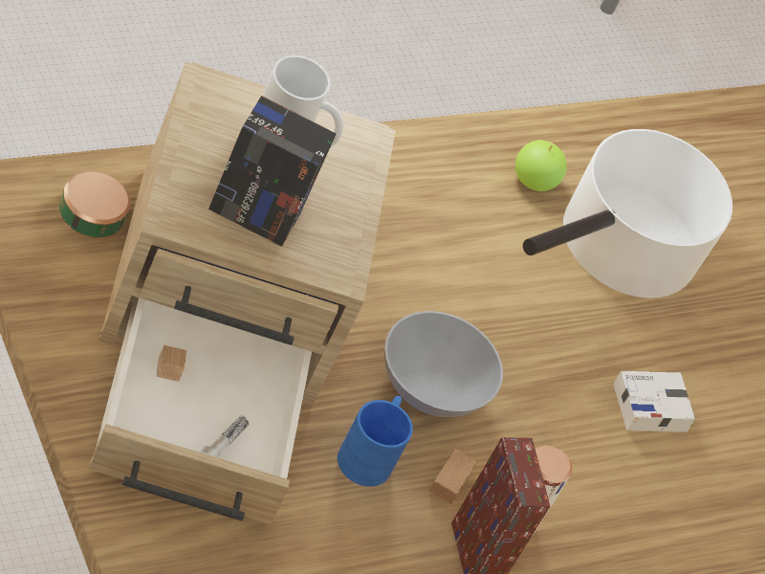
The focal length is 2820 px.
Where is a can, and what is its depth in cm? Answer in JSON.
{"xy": [94, 204], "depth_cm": 350.3}
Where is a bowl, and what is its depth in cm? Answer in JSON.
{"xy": [442, 364], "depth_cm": 355.6}
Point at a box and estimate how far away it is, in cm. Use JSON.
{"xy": [653, 401], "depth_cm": 359.5}
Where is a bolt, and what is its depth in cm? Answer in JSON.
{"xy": [226, 437], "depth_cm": 333.4}
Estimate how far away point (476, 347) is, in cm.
354.7
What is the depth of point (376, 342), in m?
3.552
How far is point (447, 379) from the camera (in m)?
3.545
